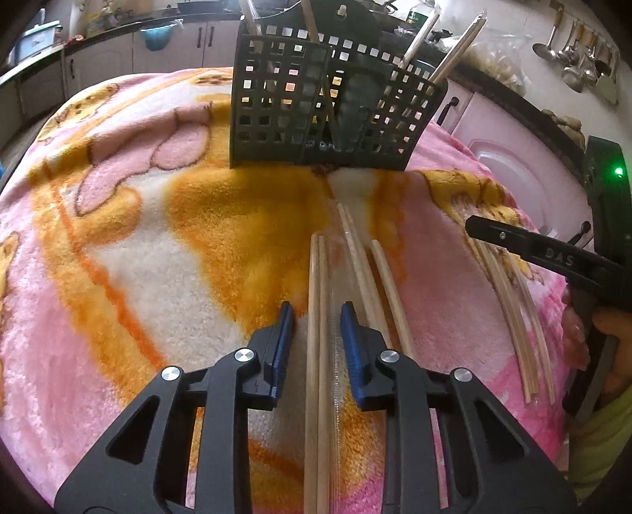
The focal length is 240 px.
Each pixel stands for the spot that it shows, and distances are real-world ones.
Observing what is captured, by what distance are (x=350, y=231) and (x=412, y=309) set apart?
6.4 cm

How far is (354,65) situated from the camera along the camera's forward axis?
5.30 inches

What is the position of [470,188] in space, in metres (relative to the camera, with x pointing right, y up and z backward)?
(0.195, 0.081, -0.254)

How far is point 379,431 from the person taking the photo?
92mm

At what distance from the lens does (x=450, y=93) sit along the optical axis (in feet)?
1.349

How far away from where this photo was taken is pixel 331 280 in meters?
0.137

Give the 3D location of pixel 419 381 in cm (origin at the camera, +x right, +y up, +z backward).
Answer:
(3.2, -4.0, -6.4)

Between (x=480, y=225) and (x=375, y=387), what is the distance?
0.162m

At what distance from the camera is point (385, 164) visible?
0.724ft

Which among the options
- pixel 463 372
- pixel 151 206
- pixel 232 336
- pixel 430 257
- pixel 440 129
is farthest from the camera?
pixel 440 129

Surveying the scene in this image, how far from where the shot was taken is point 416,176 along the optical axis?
8.85 inches

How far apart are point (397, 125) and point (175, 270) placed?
0.682ft

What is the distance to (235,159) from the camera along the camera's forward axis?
0.176m

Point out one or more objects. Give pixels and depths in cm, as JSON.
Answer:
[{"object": "blanket", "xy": [119, 245], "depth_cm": 11.4}]

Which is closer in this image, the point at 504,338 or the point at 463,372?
the point at 463,372

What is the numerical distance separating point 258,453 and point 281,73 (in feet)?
0.702

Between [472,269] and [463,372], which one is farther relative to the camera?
[472,269]

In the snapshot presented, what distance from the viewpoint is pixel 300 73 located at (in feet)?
0.438
